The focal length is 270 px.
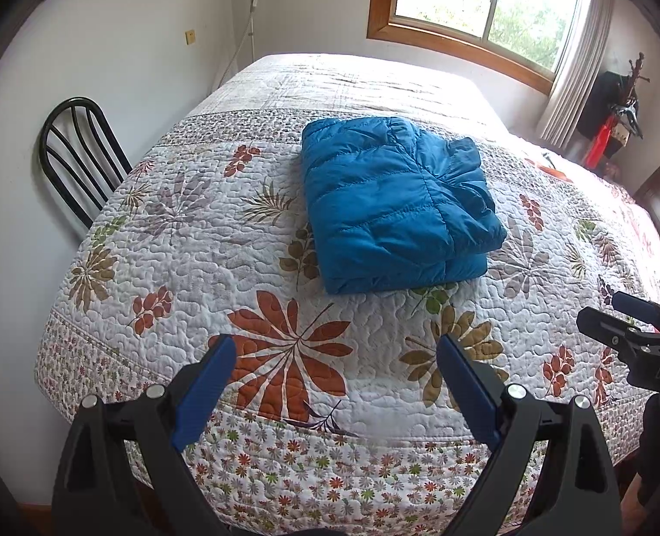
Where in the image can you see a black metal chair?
(75, 156)

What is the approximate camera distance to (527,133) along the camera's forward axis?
4.975ft

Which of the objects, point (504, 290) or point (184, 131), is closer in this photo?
point (504, 290)

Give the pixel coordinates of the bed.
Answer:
(171, 260)

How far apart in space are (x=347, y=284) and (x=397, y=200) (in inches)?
4.36

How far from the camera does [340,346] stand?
0.294m

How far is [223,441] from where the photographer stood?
0.752ft

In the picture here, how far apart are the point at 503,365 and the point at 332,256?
26.1 centimetres

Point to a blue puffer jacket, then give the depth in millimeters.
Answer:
(396, 203), 286 millimeters

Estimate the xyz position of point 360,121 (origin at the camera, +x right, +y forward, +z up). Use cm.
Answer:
(4.7, 37.8, 23.5)

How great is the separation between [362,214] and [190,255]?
0.256 metres

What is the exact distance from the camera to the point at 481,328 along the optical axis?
30.1 centimetres

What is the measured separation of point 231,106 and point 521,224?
77.3 centimetres

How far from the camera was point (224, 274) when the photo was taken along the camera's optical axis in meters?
0.340

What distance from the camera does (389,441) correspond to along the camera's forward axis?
0.771 ft

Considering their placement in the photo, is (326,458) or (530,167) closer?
(326,458)

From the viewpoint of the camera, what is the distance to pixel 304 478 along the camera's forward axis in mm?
212

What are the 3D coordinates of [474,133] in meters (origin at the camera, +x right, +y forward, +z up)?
(0.381, 0.564, 0.357)

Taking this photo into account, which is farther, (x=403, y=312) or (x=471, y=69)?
(x=471, y=69)

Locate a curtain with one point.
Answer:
[573,69]

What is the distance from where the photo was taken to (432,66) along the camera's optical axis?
1.330m
